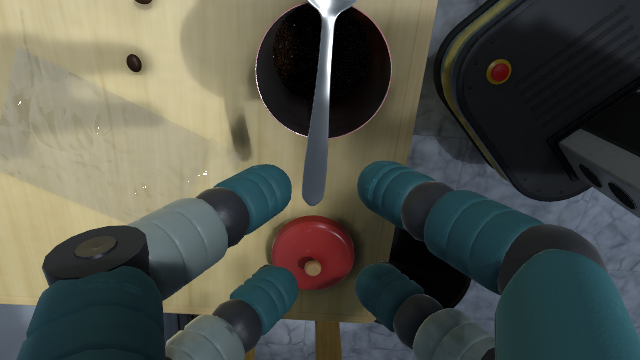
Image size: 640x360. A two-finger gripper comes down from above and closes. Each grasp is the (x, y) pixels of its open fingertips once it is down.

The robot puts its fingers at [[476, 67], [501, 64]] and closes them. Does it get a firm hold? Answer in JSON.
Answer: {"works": false, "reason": "finger_hits_object"}

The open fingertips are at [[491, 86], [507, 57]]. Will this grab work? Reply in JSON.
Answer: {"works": true}

